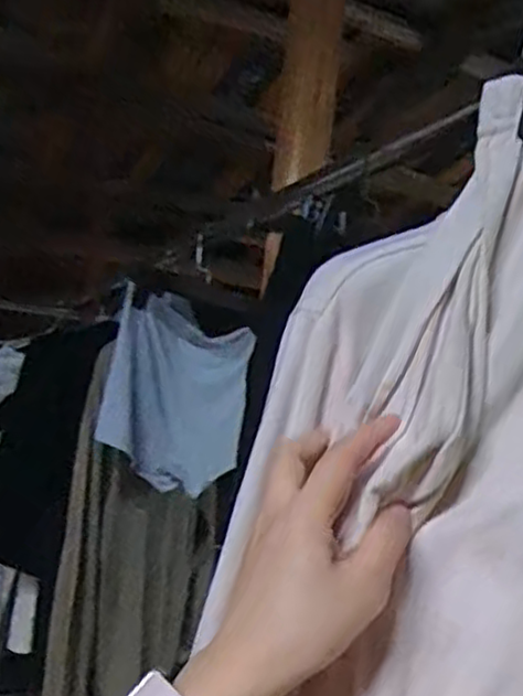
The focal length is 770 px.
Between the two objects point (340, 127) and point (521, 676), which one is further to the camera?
point (340, 127)

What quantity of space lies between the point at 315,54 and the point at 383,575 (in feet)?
2.81

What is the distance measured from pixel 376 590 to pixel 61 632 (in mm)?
931

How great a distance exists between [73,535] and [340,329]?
0.81 meters

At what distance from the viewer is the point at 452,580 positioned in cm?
39.5

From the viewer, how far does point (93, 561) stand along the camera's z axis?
3.761 ft

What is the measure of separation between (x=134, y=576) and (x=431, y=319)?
94.3 cm

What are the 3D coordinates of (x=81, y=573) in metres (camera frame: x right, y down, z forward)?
(-0.278, 0.346, 1.137)

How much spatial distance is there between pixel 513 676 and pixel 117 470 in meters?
0.84

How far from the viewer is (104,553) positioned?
3.810 ft

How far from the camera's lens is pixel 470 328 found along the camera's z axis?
1.314 feet

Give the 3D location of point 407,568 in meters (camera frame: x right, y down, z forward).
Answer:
(0.077, 0.117, 0.399)

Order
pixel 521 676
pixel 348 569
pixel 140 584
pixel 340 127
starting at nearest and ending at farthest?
pixel 348 569 < pixel 521 676 < pixel 140 584 < pixel 340 127

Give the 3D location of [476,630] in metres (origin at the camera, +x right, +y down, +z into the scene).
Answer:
(0.113, 0.149, 0.394)

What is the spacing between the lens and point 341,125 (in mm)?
2295

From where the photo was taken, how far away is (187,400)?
3.885ft

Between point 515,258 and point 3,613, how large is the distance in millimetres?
2033

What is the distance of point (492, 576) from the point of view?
395 mm

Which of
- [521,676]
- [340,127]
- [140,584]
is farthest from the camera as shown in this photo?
[340,127]

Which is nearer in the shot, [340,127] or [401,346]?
[401,346]

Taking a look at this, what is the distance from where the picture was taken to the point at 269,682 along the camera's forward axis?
0.33 meters

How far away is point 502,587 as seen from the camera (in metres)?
0.39
